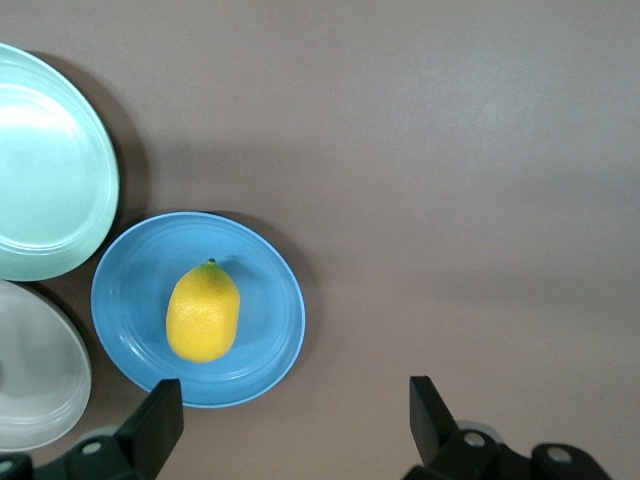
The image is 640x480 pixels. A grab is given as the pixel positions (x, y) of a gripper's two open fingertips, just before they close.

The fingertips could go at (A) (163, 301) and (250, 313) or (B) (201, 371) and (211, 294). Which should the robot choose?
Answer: A

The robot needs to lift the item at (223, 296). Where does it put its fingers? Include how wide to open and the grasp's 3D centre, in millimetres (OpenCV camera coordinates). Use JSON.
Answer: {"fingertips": [[163, 301], [251, 313]], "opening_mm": 78, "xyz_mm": [-101, 58, 339]}

